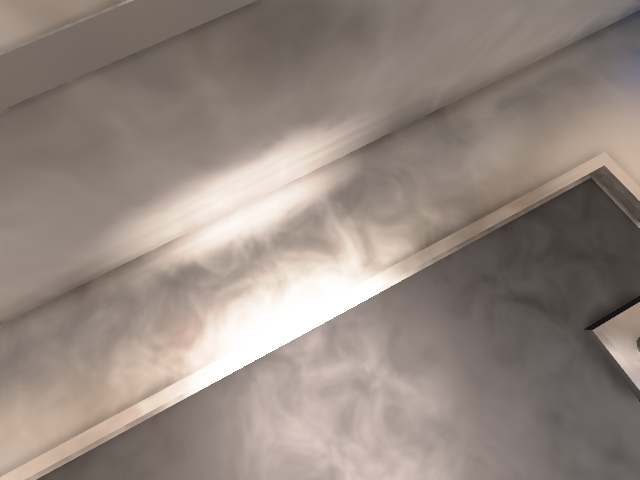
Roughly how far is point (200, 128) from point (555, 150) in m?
0.446

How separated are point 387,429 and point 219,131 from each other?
0.343 metres

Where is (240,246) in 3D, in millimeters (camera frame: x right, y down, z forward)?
(-106, 9, 328)

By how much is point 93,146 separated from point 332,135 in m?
0.226

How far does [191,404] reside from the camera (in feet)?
0.918

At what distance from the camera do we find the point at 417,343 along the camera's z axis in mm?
283

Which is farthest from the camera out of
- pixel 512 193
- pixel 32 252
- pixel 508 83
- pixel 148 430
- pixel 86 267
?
pixel 508 83

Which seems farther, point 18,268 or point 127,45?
point 18,268

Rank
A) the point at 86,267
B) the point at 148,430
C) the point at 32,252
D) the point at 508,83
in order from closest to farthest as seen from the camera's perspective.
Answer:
the point at 32,252, the point at 148,430, the point at 86,267, the point at 508,83

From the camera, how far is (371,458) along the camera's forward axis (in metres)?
0.257

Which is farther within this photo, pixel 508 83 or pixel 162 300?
pixel 508 83

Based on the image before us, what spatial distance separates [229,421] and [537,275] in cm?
39.6

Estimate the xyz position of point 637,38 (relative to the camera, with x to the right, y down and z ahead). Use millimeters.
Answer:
(490, -311, 379)

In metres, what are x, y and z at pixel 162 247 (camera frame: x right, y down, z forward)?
(-0.214, 0.010, 0.334)

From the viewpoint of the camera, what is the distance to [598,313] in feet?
0.920

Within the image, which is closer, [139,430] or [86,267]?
[139,430]

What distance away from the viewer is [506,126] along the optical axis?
1.156 feet

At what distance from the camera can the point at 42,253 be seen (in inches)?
9.66

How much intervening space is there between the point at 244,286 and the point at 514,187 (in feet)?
1.243

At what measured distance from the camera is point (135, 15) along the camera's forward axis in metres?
0.128

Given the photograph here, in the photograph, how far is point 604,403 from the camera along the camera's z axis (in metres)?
0.258

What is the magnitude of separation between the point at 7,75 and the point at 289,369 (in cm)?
30.8

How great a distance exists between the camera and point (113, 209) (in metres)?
0.239
